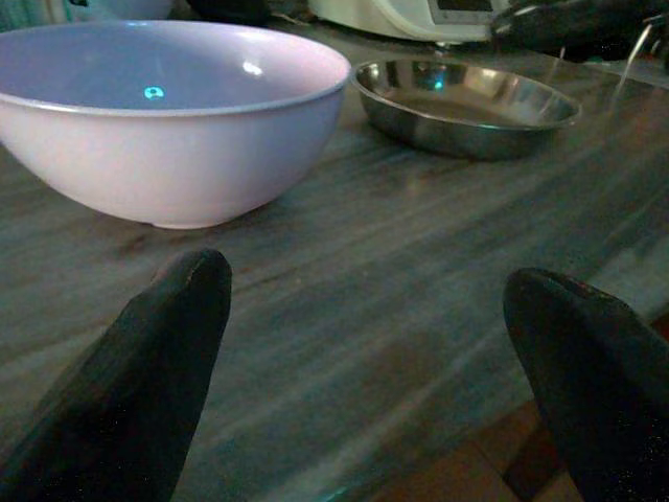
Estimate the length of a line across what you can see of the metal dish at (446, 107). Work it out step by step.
Real span ≈ 13.2 cm
Endpoints: (361, 93), (562, 127)
Span in pixels = √((562 - 361)² + (127 - 93)²) = 204 px
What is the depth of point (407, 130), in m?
0.28
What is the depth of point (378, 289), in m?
0.18
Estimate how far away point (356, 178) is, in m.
0.25
